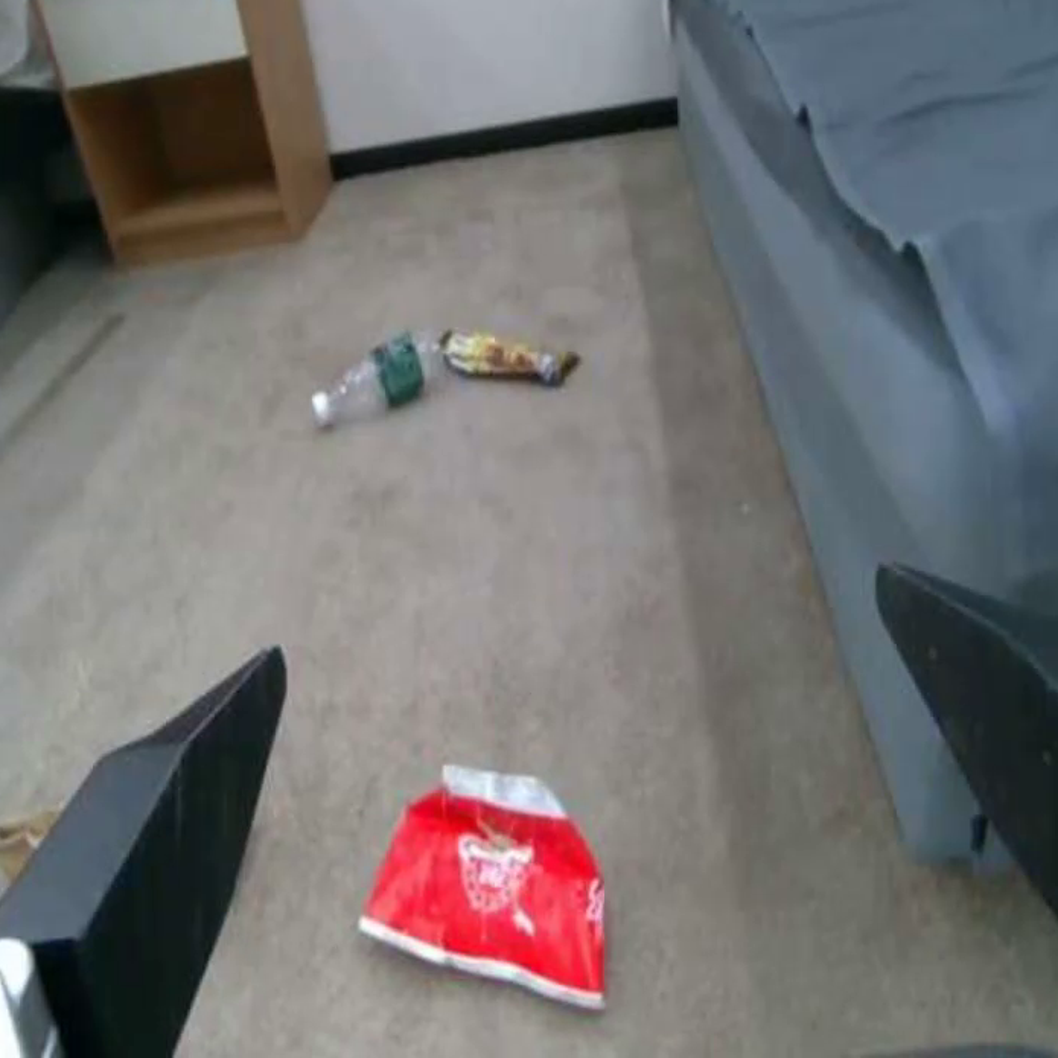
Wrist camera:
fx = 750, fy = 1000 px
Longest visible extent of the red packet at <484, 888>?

0.150 meters

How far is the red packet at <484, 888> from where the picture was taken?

0.490 meters

